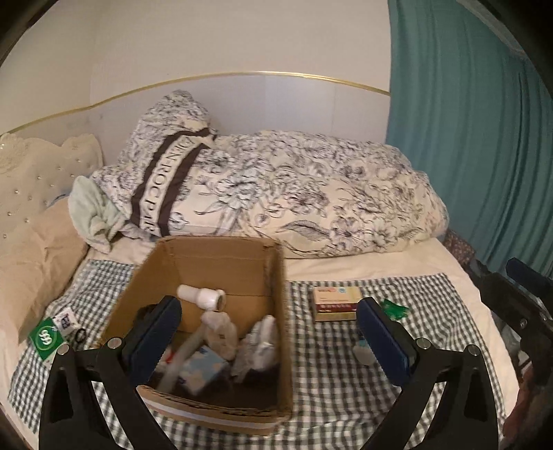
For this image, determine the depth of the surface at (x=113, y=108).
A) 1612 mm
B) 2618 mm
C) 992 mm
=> C) 992 mm
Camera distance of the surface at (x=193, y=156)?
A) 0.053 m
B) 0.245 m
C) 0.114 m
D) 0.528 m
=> D) 0.528 m
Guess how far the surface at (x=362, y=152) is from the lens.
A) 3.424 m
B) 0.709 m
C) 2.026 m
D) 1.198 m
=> B) 0.709 m
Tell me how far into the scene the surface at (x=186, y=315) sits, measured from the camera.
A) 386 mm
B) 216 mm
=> A) 386 mm
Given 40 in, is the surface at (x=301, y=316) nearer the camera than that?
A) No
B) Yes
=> B) Yes
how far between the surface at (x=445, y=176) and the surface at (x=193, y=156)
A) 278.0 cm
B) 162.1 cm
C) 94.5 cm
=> B) 162.1 cm
